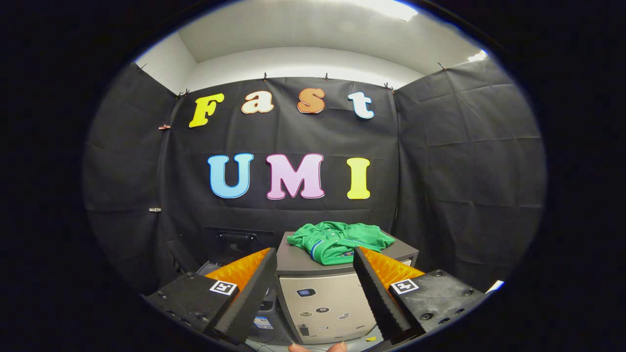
What's the z-distance of the spot at pixel (366, 179) from the camera in millimetres?
Maybe 1003 millimetres.
Depth of the spot at pixel (262, 195) from the viewer in millimetres?
Depth: 931 millimetres.
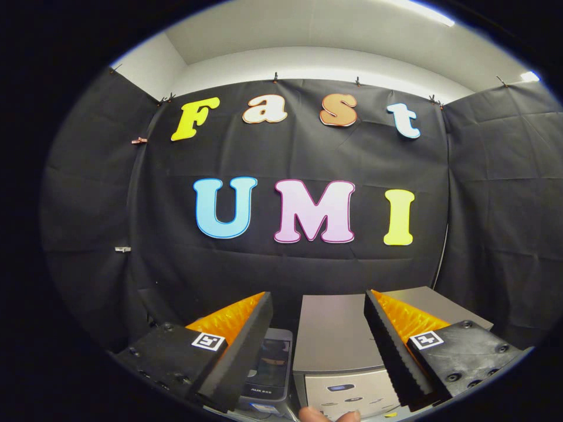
What's the z-distance of the grey box-shaped washing machine @ (334, 340) from the camera in millimetres?
Maybe 258 millimetres.
Depth of the spot at pixel (272, 297) from the viewer in millimetres?
Depth: 804 millimetres.
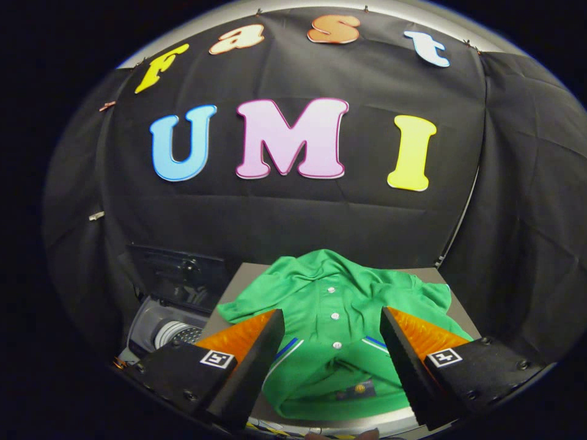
What's the z-distance of the square printed marker @ (217, 359) from the camera in millimetres?
Maybe 66 millimetres.
Depth of the grey tabletop @ (241, 274) from the viewer in millimetres?
Depth: 346 millimetres.
